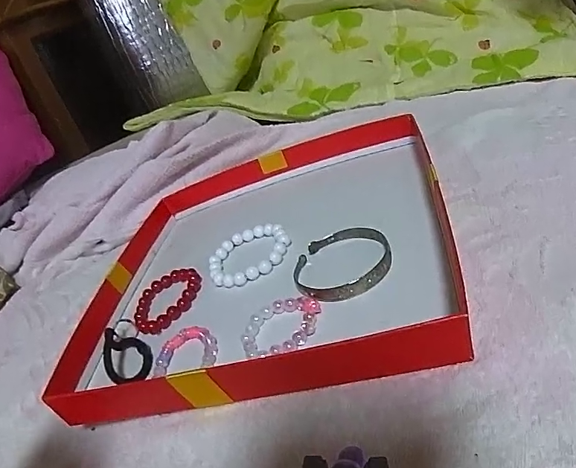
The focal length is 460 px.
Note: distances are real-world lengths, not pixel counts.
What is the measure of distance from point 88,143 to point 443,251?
0.938m

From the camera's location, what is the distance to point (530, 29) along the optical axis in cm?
60.9

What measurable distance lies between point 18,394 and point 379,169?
37.4cm

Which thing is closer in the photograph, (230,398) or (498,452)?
(498,452)

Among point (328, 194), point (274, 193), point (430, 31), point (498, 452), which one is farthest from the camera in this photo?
point (430, 31)

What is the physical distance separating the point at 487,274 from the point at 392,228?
7.9cm

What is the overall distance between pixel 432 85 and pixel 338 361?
480mm

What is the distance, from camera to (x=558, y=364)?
6.80 inches

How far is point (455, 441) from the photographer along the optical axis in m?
0.162

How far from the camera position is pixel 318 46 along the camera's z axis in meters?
0.756

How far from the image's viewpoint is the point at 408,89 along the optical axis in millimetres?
583

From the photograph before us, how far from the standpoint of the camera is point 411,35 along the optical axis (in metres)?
0.673

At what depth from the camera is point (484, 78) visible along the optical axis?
53.0 cm

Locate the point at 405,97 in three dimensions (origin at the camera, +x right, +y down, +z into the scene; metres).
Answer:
(0.148, -0.187, 0.575)

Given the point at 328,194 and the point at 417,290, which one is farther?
the point at 328,194

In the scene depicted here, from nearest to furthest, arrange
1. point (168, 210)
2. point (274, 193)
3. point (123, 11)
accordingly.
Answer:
1. point (274, 193)
2. point (168, 210)
3. point (123, 11)

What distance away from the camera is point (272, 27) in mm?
819

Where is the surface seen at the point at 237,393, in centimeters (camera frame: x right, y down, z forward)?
(-2.7, 8.0, 22.2)

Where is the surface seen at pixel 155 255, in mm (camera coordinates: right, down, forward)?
(-124, 16, 419)

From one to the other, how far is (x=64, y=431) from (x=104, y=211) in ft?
1.177

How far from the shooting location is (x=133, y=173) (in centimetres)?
57.5

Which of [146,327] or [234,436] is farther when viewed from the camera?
[146,327]

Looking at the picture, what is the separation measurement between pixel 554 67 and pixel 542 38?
0.472 ft
